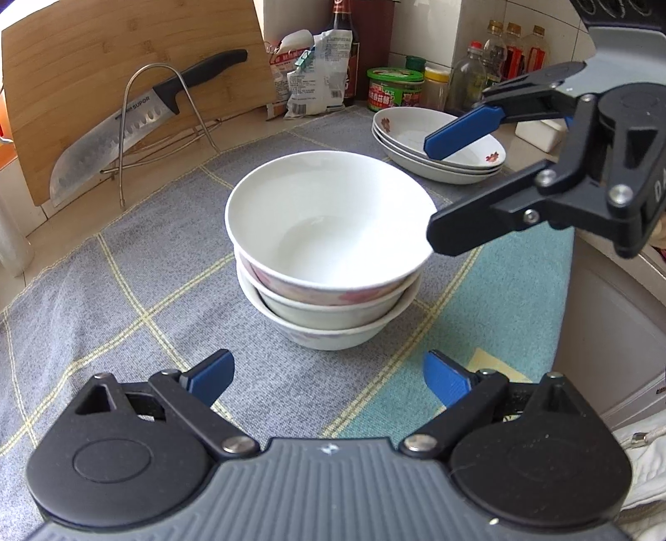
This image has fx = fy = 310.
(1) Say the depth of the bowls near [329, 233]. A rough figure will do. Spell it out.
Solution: One hundred ninety-eight millimetres.
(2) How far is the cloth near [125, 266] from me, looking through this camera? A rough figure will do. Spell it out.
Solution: Two hundred forty-one millimetres.
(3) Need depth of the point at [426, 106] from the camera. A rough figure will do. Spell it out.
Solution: Five hundred eight millimetres.
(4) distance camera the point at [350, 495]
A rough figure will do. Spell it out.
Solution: Forty-two millimetres.
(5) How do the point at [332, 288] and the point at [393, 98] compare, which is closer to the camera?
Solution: The point at [332, 288].
